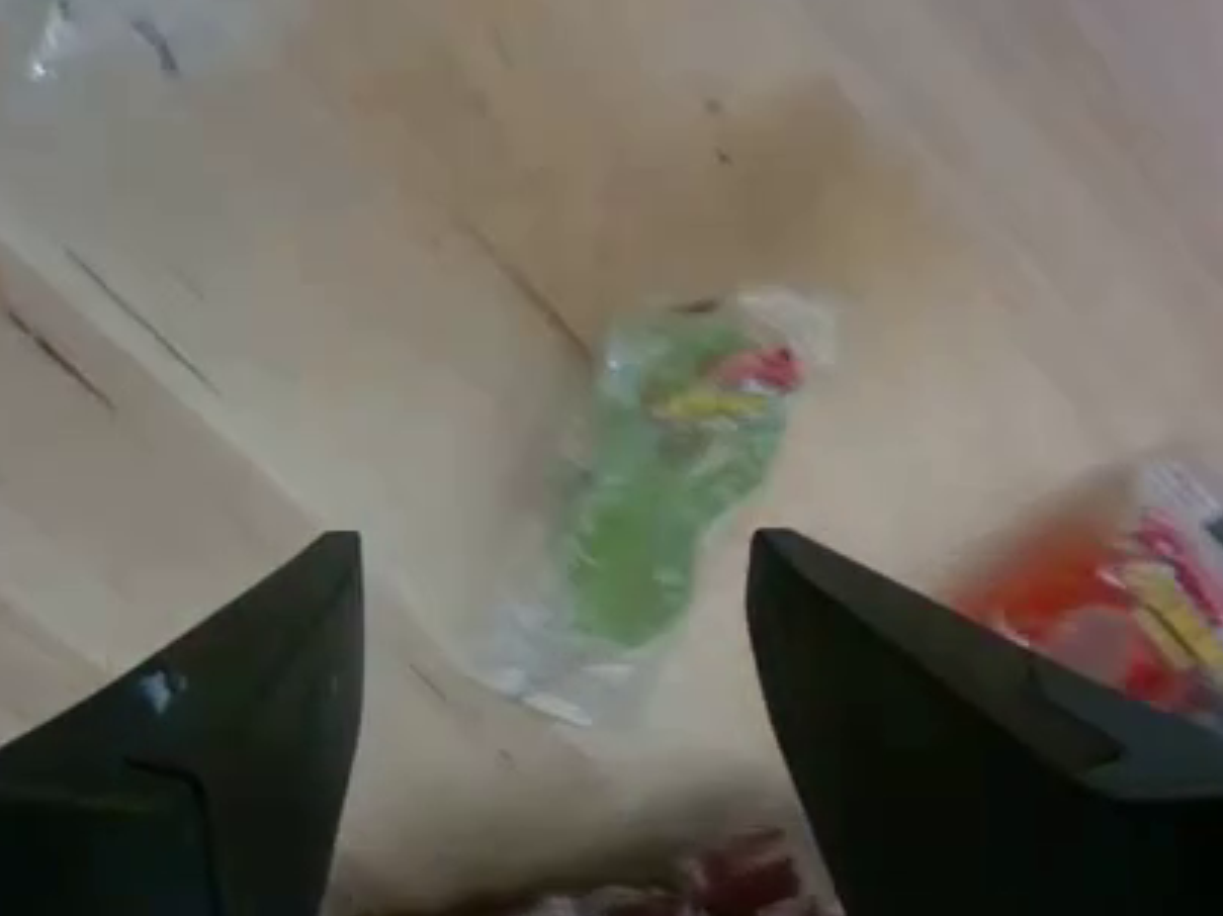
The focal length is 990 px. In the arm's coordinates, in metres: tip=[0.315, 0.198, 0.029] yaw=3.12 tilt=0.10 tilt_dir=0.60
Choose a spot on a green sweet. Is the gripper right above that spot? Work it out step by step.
Green sweet: at (653, 495)
Where the gripper would land: (585, 461)
Gap right in the image: about 0.010 m
Gap up in the image: about -0.002 m
Image right, in the arm's axes = (cos(yaw), sin(yaw)) = (cos(3.12), sin(3.12)) = (-1.000, 0.022)
Image up, in the arm's axes = (-sin(yaw), cos(yaw)) = (-0.022, -1.000)
Move = gap right * image right + gap up * image up = 0.010 * (-1.000, 0.022) + (-0.002) * (-0.022, -1.000) = (-0.010, 0.002) m
Target = tip + move = (0.315, 0.198) + (-0.010, 0.002) = (0.305, 0.200) m
Distance to move = sqrt((-0.010)^2 + 0.002^2) = 0.010 m
Lined up (within 0.02 m)? 0.010 < 0.02, so yes
